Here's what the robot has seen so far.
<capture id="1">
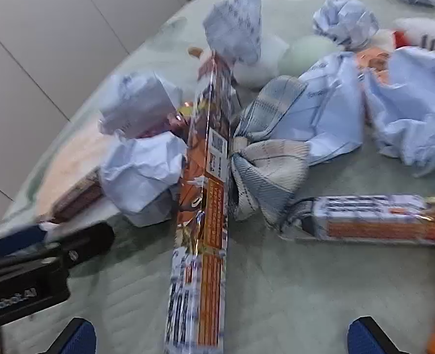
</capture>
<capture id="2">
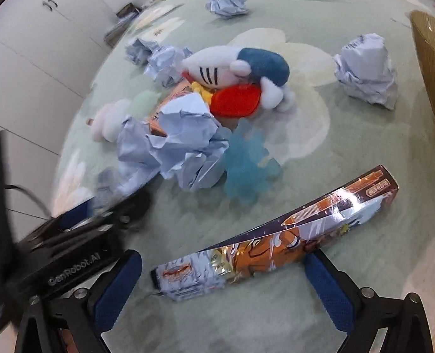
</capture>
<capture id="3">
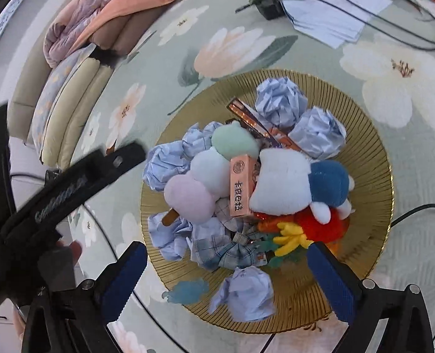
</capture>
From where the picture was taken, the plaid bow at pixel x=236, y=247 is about 17.6 cm away.
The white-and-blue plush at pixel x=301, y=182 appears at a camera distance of 12.9 cm.
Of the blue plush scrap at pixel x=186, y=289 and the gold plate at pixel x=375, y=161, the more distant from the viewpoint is the blue plush scrap.
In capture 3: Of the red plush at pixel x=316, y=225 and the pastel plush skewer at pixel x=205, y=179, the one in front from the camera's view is the red plush.
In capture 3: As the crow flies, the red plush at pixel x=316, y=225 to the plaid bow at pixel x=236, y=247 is 8.0 cm.
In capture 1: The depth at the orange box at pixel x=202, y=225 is 11.8 cm.
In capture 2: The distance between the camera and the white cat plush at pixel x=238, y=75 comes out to 11.7 cm.
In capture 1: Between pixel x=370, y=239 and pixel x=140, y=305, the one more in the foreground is pixel x=370, y=239.
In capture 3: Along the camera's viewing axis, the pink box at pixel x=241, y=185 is 16.5 cm out.
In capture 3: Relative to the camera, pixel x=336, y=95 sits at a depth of 14.0 cm.
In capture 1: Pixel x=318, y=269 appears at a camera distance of 11.9 cm.
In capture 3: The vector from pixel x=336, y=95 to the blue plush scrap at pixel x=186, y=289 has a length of 24.2 cm.
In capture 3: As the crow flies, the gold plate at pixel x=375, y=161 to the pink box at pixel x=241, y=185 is 12.1 cm.
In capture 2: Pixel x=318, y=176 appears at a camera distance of 11.2 cm.
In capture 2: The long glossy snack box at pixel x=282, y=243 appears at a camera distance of 9.1 cm.
